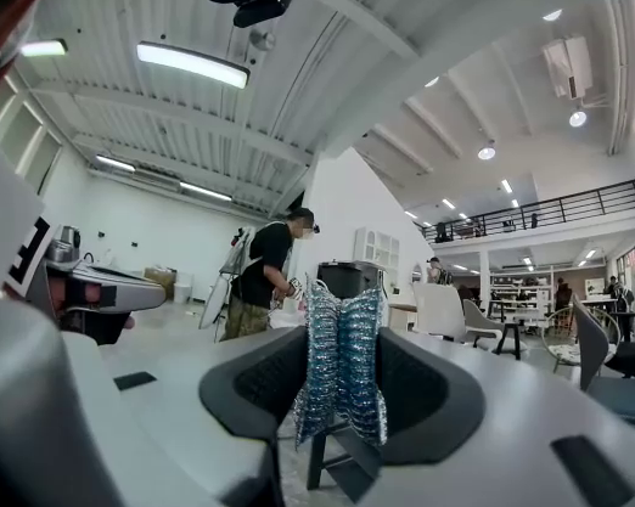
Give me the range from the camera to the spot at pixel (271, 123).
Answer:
Approx. 1.95 m.
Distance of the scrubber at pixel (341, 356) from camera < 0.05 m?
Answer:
Nope.
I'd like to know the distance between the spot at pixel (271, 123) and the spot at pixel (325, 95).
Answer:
Approx. 0.80 m.
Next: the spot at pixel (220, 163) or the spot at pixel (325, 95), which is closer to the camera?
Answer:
The spot at pixel (325, 95).
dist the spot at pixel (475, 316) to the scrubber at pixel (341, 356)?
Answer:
Approx. 1.48 m.
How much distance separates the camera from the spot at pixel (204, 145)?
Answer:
Approx. 2.57 m.
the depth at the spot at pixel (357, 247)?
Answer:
Approx. 3.16 m.
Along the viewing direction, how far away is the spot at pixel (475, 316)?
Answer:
Approx. 0.99 m.
